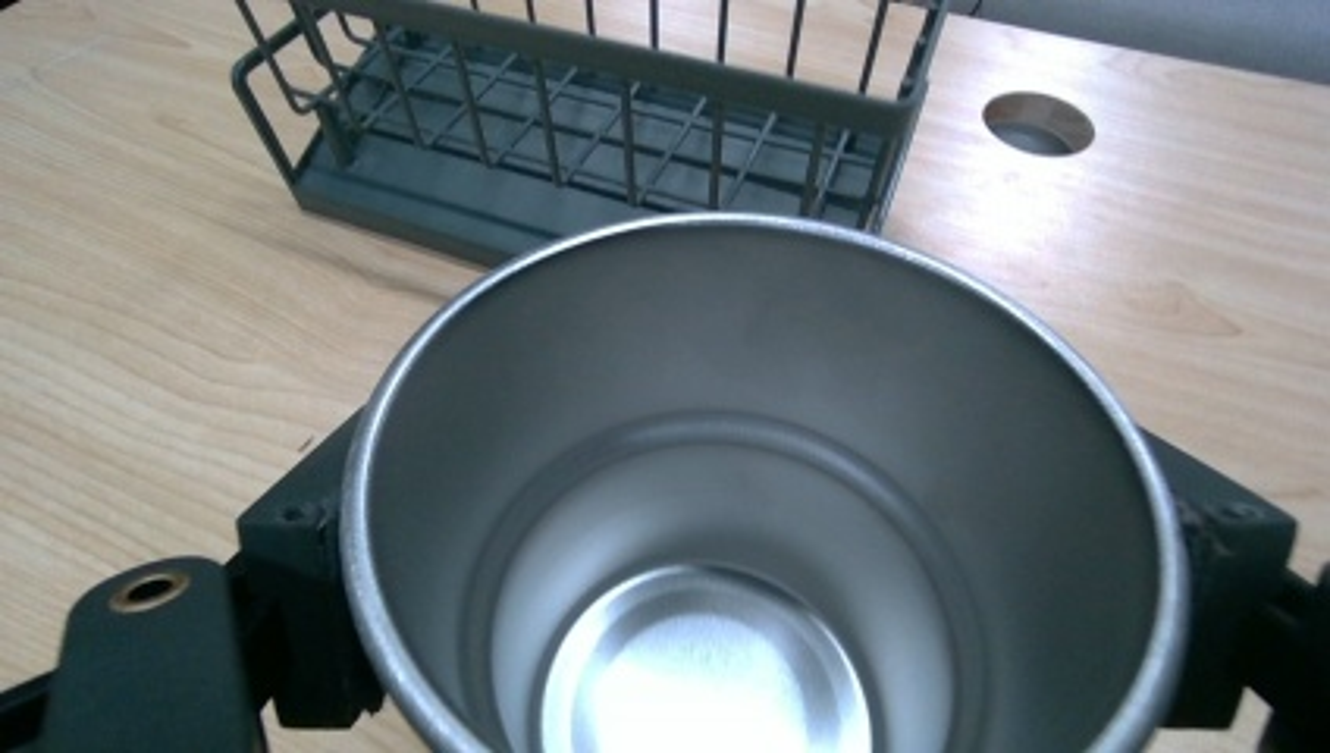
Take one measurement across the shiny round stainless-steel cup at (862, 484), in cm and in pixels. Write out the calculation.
Actual size ≈ 7.9 cm
Endpoints: (346, 484), (1162, 484)
Size in pixels = 1162 - 346 = 816 px
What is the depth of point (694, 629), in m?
0.11
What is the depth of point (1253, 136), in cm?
31.0
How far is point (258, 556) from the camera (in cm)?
6.6
